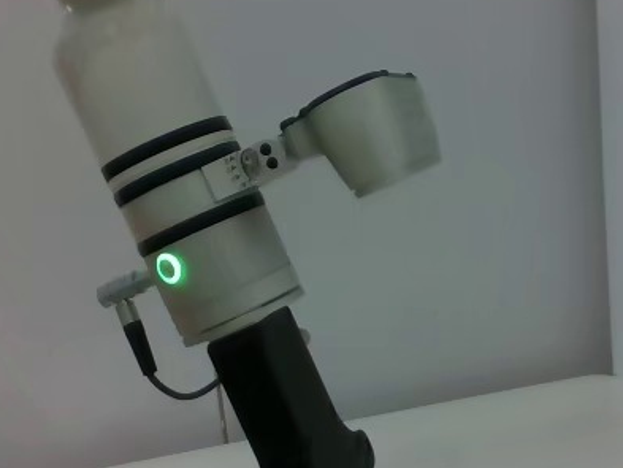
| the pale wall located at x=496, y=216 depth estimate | 33.2 inches. |
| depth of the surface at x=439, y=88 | 32.0 inches. |
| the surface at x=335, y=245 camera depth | 32.4 inches. |
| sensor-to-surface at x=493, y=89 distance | 32.3 inches. |
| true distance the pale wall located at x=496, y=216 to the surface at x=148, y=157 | 20.2 inches. |
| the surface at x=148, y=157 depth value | 15.2 inches. |
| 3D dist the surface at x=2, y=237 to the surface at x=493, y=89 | 16.6 inches. |
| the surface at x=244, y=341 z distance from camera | 15.0 inches. |
